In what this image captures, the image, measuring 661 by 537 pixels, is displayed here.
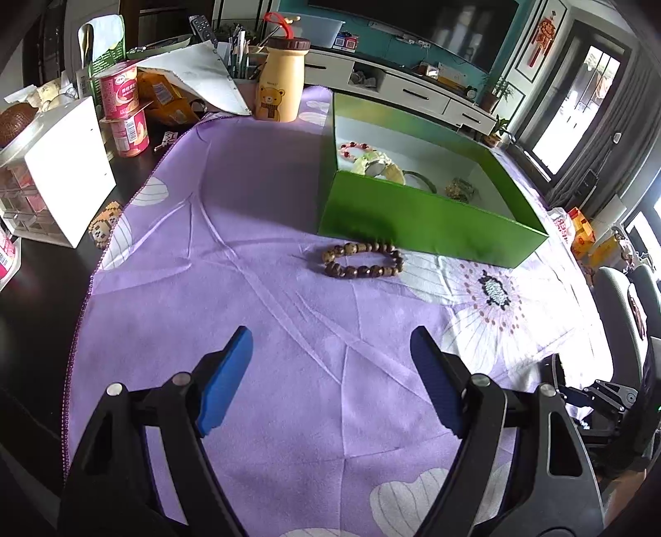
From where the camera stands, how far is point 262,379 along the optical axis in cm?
14.9

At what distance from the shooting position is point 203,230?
20.0cm

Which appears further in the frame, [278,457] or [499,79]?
[499,79]

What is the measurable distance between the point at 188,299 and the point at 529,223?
0.39 m

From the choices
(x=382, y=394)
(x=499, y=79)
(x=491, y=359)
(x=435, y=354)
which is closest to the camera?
(x=435, y=354)

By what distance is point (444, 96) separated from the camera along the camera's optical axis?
1565 mm

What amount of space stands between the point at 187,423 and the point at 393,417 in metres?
0.15

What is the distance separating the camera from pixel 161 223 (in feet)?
0.63

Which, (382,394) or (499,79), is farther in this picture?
(499,79)

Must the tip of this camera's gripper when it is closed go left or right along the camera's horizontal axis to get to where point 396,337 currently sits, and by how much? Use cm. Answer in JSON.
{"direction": "right", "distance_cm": 5.2}

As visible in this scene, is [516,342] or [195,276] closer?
[195,276]

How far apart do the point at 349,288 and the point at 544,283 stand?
1.087 ft

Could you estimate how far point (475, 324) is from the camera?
0.22 meters

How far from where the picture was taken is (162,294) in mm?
160

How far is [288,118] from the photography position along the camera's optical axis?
34.6 centimetres

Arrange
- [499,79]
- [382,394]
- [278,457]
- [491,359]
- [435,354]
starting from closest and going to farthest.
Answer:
[435,354] < [278,457] < [382,394] < [491,359] < [499,79]

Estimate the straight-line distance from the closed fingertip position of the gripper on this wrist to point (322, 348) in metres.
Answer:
0.05

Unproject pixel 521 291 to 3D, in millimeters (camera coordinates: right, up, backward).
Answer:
(249, -39, -262)

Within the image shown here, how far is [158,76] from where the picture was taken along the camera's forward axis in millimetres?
184

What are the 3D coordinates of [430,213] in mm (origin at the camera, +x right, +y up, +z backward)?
(86, 42, -204)

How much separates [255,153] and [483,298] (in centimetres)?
31.1

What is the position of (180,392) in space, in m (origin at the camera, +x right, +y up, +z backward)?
(-0.046, -0.040, -0.060)

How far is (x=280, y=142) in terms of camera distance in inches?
12.10

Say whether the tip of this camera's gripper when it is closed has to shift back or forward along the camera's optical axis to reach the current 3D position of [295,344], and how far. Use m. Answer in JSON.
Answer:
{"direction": "forward", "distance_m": 0.038}

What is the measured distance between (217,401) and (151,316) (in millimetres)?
121

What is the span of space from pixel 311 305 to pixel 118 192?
0.821 feet

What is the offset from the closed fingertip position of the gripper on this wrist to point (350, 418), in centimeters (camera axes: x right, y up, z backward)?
(1.4, -7.0, -1.6)
